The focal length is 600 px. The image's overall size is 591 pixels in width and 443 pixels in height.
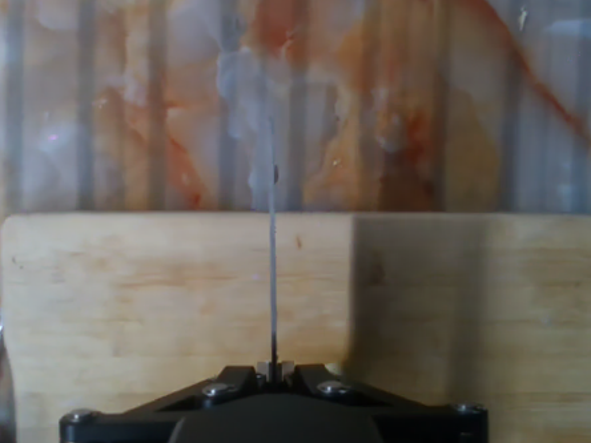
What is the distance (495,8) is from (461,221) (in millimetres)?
120

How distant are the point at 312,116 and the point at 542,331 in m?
0.17

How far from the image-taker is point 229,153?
1.112 ft

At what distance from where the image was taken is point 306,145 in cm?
33.9

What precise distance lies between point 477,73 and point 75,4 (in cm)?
22.7

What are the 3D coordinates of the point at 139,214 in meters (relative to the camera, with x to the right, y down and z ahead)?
(-0.085, -0.004, 0.325)

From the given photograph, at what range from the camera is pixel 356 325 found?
330 mm

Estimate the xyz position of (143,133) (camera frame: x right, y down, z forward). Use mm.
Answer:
(-86, -50, 338)

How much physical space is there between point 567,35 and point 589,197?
9.1 cm

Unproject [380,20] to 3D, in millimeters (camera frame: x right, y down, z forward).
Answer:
(47, -112, 334)

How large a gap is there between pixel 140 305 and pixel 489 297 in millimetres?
190

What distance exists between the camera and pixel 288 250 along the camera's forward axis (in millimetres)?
326

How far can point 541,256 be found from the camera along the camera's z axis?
0.33 meters

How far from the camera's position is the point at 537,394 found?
0.34m

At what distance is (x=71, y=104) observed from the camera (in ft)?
1.10

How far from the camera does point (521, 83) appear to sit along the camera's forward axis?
33.8cm

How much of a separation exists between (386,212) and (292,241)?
0.192 feet

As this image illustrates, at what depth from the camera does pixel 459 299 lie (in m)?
0.33
